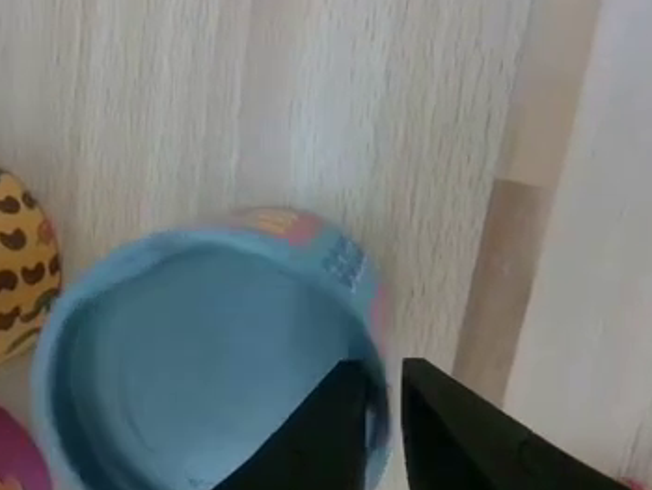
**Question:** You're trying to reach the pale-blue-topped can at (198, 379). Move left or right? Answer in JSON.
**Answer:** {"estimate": "left"}

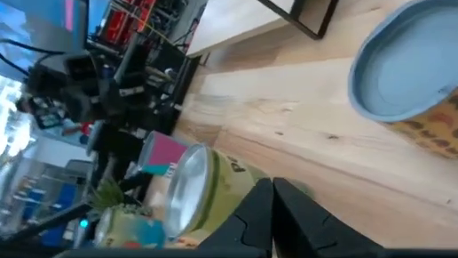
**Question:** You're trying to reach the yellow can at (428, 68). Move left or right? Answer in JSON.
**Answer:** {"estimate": "right"}

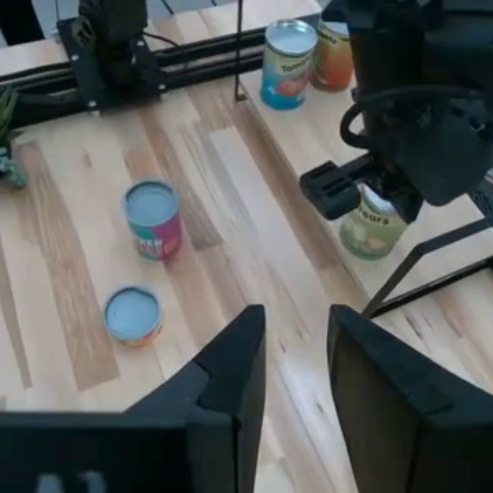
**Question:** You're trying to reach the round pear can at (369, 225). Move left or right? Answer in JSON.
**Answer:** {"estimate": "right"}

